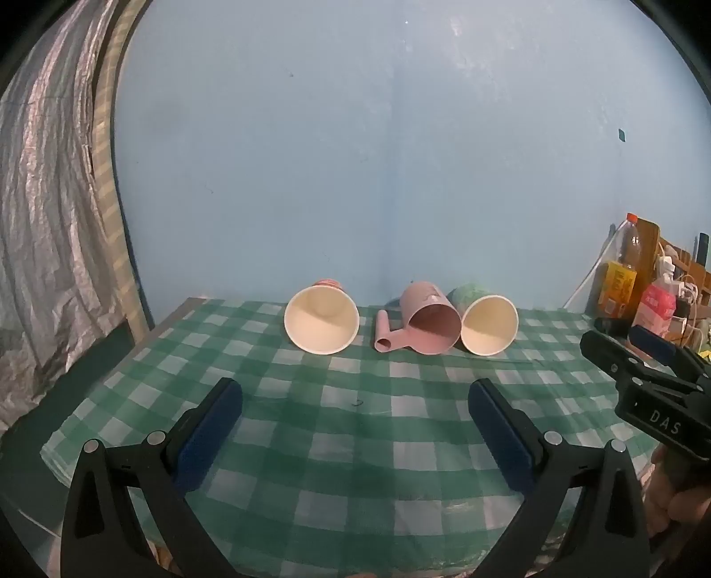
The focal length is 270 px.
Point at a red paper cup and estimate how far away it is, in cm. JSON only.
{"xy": [321, 319], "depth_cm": 40.4}
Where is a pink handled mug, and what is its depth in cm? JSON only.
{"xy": [425, 320], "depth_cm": 38.7}
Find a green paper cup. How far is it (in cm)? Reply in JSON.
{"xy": [487, 324], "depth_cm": 38.9}
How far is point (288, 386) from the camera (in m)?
0.271
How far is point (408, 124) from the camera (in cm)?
35.7
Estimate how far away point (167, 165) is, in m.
0.364
